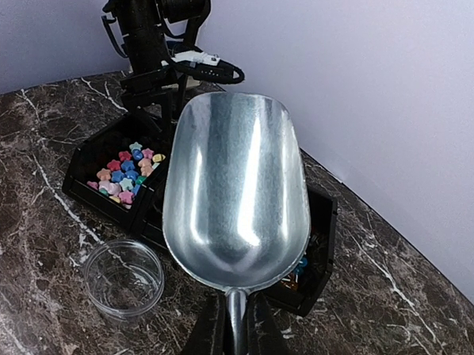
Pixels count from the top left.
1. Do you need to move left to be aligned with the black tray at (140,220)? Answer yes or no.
yes
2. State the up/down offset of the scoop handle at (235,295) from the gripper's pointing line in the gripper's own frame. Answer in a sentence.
In tool coordinates, the vertical delta from the gripper's pointing axis to the scoop handle at (235,295) is 1.3 centimeters up.
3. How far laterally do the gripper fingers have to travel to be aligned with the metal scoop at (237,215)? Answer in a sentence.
The left/right displacement of the metal scoop at (237,215) relative to the tool tip is 0.1 centimeters right.
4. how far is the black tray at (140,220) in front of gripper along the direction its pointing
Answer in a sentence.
In the pointing direction, the distance still to close between the jaws and the black tray at (140,220) is 18.8 centimeters.
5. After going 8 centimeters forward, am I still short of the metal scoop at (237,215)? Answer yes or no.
no
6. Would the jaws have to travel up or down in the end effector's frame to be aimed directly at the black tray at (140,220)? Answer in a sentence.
In the gripper's frame, pointing straight at the black tray at (140,220) requires the gripper to move down.
